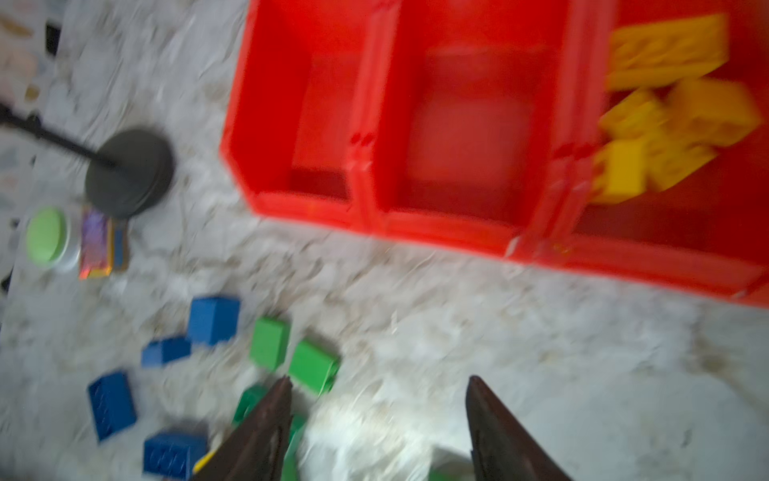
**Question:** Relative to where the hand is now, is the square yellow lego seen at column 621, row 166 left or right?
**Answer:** Right.

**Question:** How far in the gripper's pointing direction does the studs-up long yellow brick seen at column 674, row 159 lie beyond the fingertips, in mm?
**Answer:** About 117 mm.

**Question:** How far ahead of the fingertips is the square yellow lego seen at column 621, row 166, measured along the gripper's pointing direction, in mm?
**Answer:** About 108 mm.

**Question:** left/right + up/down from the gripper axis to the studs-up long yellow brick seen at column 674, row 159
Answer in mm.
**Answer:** Right by 197 mm, up by 51 mm.

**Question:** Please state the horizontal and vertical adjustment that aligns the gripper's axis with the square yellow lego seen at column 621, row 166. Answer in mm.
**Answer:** Right by 155 mm, up by 49 mm.

